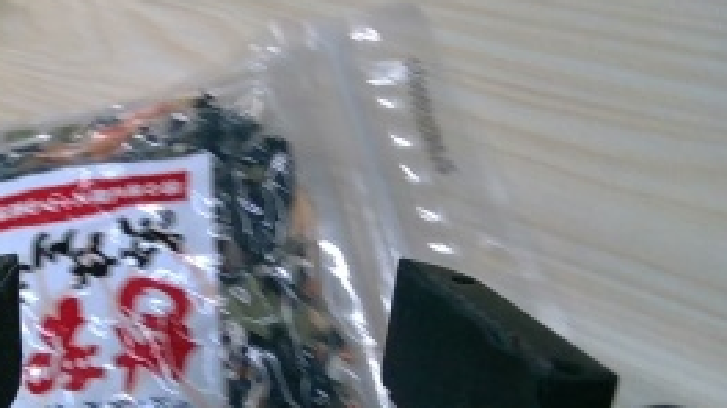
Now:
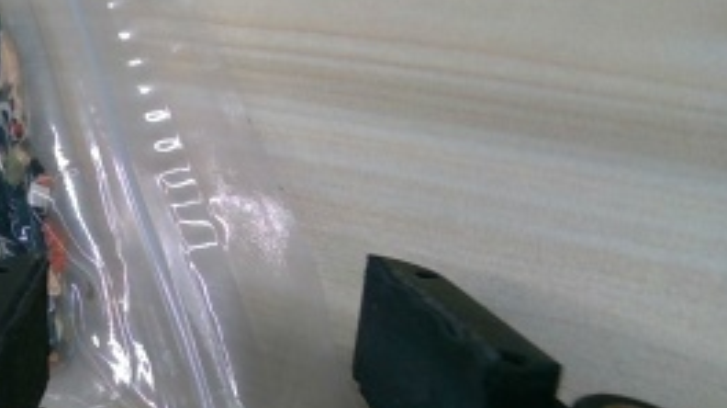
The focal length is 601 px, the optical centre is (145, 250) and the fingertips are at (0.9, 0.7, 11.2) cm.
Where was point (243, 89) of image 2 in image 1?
[563, 305]
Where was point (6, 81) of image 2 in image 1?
[302, 234]
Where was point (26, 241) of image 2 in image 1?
out of view
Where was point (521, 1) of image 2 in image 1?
out of view
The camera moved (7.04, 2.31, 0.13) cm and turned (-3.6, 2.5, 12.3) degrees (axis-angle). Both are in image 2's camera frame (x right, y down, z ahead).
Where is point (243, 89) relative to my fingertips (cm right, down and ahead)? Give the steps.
Match in image 1: (563, 305)
Lens distortion: small
Without the rotation = (563, 305) rotated by (3.6, -2.5, -12.3) degrees = (524, 181)
Disparity in x = 524 - 243 = 281 px
Pixels from centre = 524 - 145 = 379 px
Depth = (focal length × move right - pixels from centre × move ahead) / disparity = (601 × 7.04 - 379 × 0.13) / 281 = (4231.04 - 49.27) / 281 = 4181.77 / 281 = 14.9 cm
Right of the camera = (x - centre x) × depth / focal length = (243 - 145) × 14.9 / 601 = 2.4 cm
Down from the camera = (y - centre y) × depth / focal length = (89 - 250) × 14.9 / 601 = -4.0 cm
From the fingertips = (right, down, depth) - fingertips = (2.4, -4.0, 14.9) - (0.9, 0.7, 11.2) = (1.5, -4.7, 3.7) cm
Would the fingertips close on that exact spot? no
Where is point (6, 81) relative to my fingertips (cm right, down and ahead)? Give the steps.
Match in image 1: (302, 234)
Lens distortion: small
Without the rotation = (302, 234) rotated by (3.6, -2.5, -12.3) degrees = (264, 167)
Disparity in x = 264 - 6 = 258 px
Pixels from centre = 264 - 145 = 119 px
Depth = (focal length × move right - pixels from centre × move ahead) / disparity = (601 × 7.04 - 119 × 0.13) / 258 = (4231.04 - 15.47) / 258 = 4215.57 / 258 = 16.3 cm
Right of the camera = (x - centre x) × depth / focal length = (6 - 145) × 16.3 / 601 = -3.8 cm
Down from the camera = (y - centre y) × depth / focal length = (81 - 250) × 16.3 / 601 = -4.6 cm
From the fingertips = (right, down, depth) - fingertips = (-3.8, -4.6, 16.3) - (0.9, 0.7, 11.2) = (-4.7, -5.3, 5.1) cm
Would the fingertips close on that exact spot? no
